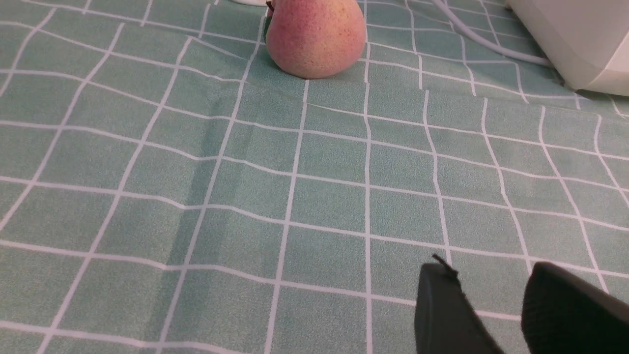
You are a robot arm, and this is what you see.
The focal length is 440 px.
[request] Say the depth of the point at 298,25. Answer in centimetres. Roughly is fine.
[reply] Approximately 30cm
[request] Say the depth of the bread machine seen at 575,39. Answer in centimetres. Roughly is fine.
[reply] Approximately 38cm
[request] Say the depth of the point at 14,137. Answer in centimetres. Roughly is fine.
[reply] Approximately 23cm
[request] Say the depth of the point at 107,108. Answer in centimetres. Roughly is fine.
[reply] Approximately 26cm
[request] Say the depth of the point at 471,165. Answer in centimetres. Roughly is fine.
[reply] Approximately 30cm
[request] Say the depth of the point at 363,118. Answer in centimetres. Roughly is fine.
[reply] Approximately 31cm
